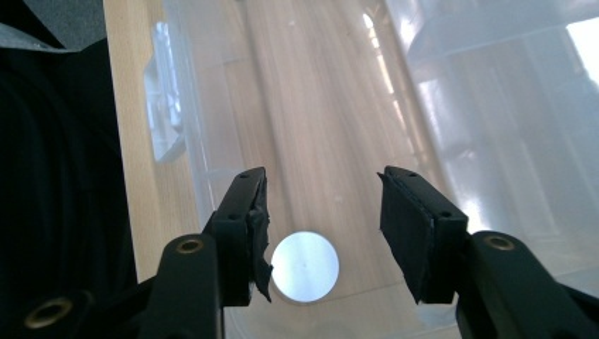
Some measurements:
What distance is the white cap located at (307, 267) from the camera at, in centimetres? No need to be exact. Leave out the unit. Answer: 18
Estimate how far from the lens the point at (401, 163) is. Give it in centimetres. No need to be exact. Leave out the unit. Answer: 24
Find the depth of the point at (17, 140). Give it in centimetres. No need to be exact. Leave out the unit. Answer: 26
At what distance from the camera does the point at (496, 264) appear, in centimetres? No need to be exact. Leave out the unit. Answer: 6
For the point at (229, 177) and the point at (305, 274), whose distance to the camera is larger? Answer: point at (229, 177)
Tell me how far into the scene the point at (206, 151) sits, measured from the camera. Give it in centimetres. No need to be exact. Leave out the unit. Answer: 26
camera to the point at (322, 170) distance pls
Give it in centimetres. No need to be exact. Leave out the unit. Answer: 25
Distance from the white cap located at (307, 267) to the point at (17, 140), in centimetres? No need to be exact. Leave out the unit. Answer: 27
